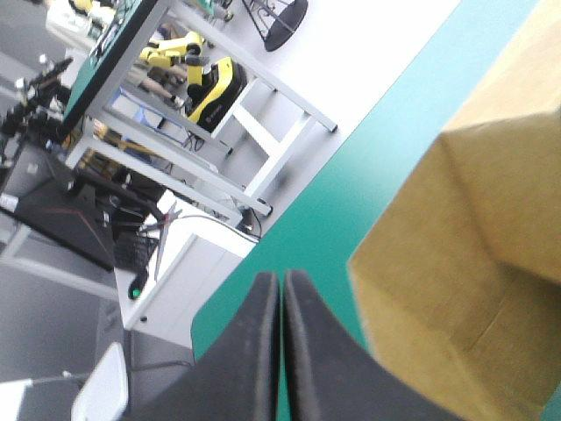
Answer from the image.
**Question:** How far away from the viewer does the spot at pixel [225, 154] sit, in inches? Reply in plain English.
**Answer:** The spot at pixel [225, 154] is at a depth of 117.6 in.

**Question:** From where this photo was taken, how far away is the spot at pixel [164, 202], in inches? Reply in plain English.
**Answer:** In camera coordinates, the spot at pixel [164, 202] has a depth of 68.7 in.

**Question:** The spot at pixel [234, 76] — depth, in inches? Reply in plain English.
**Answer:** Relative to the camera, the spot at pixel [234, 76] sits at a depth of 121.5 in.

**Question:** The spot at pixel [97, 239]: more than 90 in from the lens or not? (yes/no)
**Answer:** No.

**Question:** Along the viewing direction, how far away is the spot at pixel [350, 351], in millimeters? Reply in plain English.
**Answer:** The depth of the spot at pixel [350, 351] is 78 mm.

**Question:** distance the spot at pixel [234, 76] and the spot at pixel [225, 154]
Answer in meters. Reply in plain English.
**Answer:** The distance from the spot at pixel [234, 76] to the spot at pixel [225, 154] is 0.574 m.

